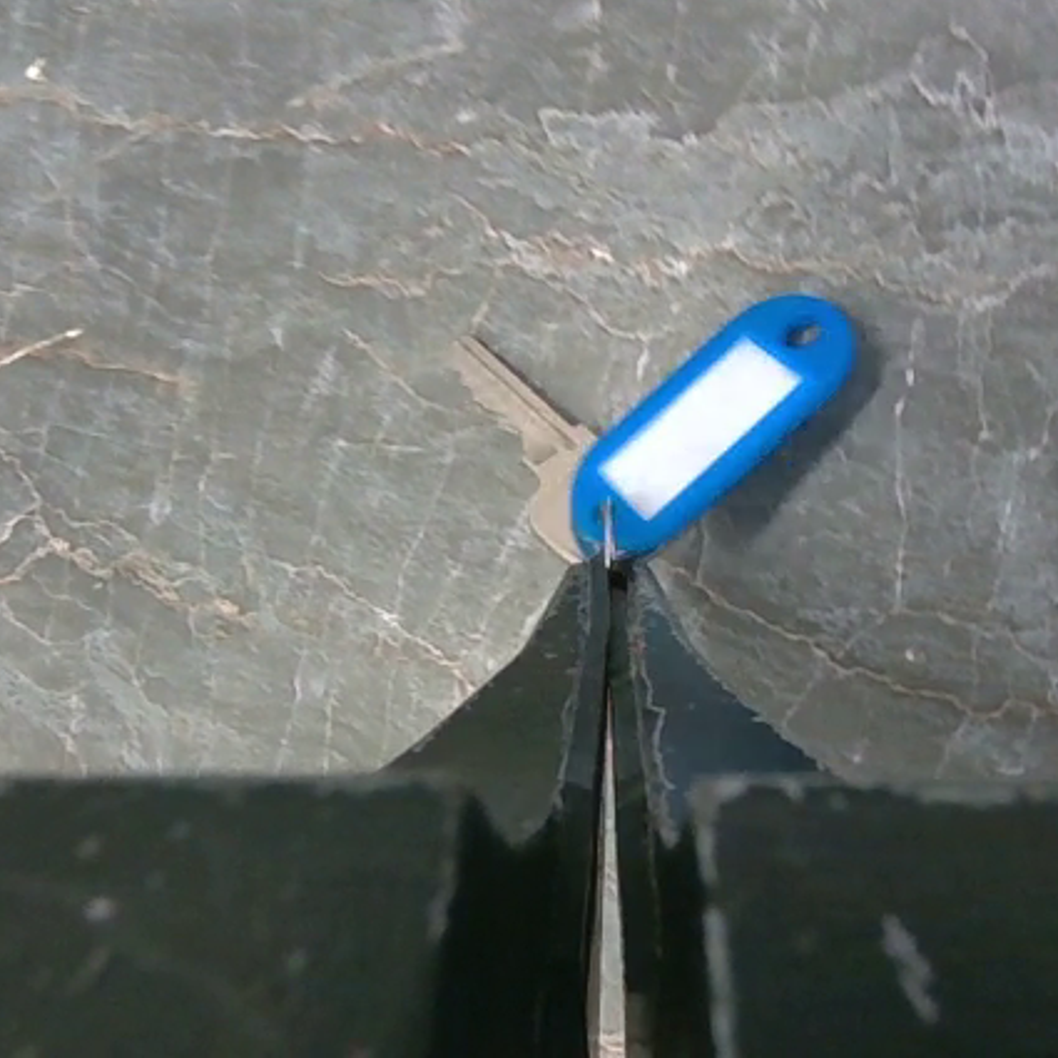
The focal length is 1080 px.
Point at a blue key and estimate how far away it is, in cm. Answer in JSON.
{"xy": [763, 374], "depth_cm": 15.1}
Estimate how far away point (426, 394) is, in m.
0.185
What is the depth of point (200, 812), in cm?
3.3
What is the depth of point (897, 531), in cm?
15.7
